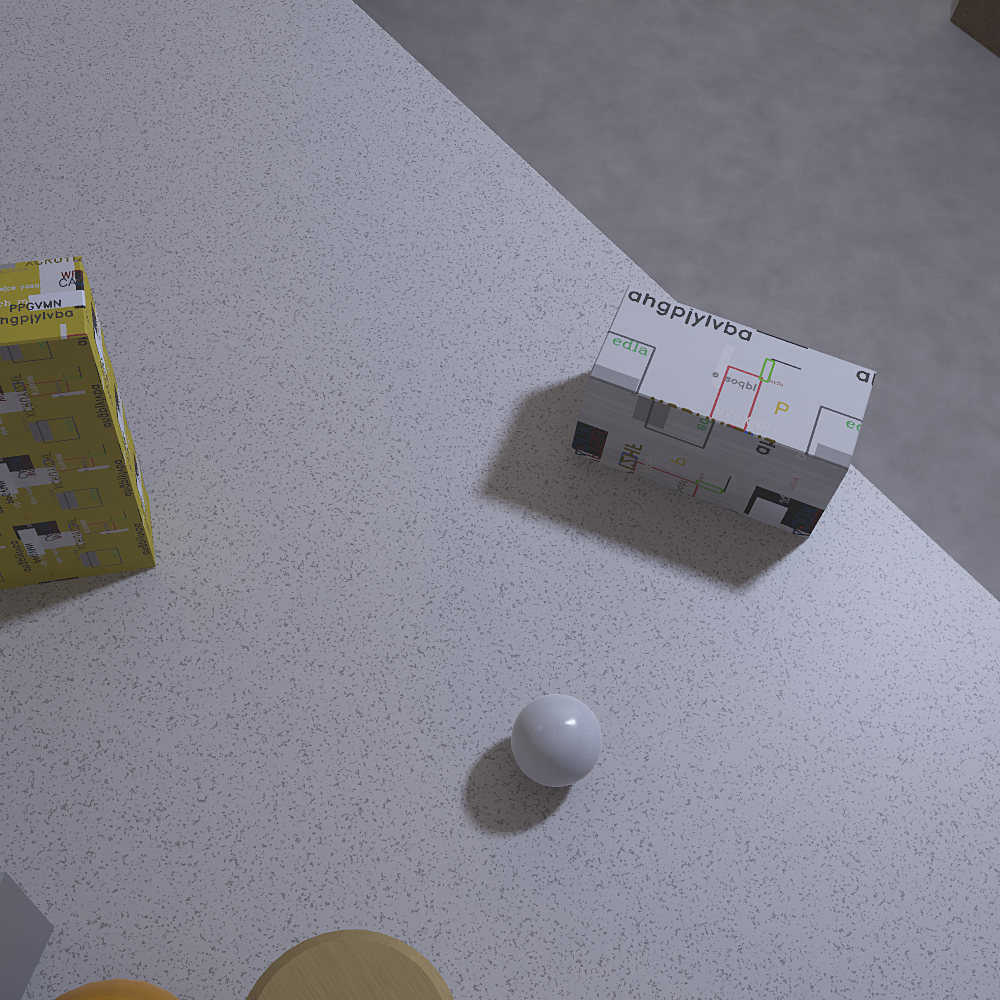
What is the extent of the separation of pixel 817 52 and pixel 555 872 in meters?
1.982

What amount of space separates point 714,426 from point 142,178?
362 mm

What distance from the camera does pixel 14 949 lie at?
0.495 metres

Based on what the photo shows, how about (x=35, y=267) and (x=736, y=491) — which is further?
(x=736, y=491)

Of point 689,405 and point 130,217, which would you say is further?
point 130,217

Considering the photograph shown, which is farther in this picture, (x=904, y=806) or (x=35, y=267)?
(x=904, y=806)

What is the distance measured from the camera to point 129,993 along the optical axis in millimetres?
471

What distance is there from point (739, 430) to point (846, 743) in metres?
0.152

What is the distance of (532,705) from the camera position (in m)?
0.569

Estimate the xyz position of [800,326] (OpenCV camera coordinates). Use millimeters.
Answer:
(440, -254, 1928)

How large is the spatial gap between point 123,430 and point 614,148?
1649 mm

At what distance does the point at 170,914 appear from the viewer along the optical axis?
0.542 m

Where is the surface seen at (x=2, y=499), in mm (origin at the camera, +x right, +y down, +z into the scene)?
(-207, 0, 547)

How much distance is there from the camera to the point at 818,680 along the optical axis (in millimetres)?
622

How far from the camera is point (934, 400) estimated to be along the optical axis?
187.9 cm

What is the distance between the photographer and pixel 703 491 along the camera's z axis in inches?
26.00

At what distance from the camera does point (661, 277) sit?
1953 mm
